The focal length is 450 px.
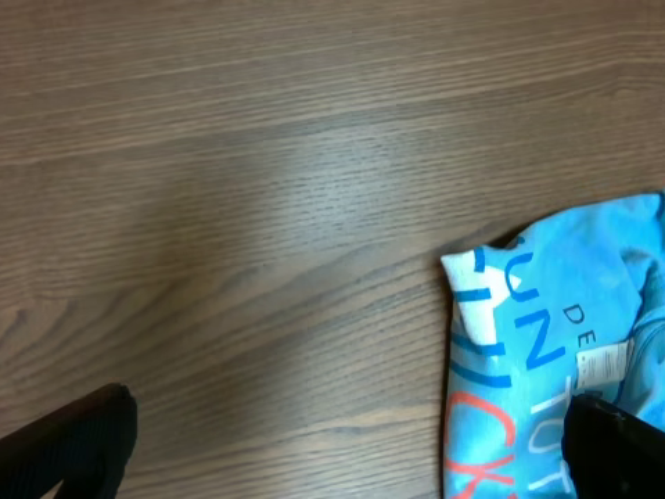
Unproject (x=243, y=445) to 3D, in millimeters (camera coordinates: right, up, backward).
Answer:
(-62, -137, -315)

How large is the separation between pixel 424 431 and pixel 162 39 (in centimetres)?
32.7

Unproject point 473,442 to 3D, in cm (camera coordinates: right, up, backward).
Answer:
(9.6, -13.2, -30.0)

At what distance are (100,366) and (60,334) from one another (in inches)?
1.28

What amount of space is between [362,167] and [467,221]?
0.087 meters

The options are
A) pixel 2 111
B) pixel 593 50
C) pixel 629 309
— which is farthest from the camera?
pixel 593 50

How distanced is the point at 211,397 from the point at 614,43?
396mm

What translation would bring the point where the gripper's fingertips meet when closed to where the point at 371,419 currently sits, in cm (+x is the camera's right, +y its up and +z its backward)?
(2.5, -8.9, -23.0)

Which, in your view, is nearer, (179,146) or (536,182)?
(179,146)

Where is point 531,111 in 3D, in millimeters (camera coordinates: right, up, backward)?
(148, 103, -328)

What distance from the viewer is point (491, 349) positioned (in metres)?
0.287

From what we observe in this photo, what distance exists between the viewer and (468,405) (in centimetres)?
29.8

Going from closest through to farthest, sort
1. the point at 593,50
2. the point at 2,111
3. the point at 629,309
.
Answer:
the point at 2,111 < the point at 629,309 < the point at 593,50

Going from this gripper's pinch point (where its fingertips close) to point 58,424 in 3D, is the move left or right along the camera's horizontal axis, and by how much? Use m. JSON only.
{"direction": "left", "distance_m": 0.049}

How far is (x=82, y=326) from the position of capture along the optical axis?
299 mm

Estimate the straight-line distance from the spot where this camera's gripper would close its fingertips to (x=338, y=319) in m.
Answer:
0.224

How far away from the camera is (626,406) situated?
0.304m

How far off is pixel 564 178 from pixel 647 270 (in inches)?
3.57

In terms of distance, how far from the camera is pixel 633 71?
1.102 ft

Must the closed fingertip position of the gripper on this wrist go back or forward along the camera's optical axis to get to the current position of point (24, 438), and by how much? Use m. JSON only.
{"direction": "back", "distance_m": 0.025}

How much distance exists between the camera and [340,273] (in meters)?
0.317

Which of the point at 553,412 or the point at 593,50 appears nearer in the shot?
the point at 553,412

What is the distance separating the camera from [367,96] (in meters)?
0.313

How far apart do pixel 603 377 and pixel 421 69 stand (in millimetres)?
253

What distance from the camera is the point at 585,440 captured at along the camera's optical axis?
0.279 feet

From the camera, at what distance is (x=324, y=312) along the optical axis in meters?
0.317
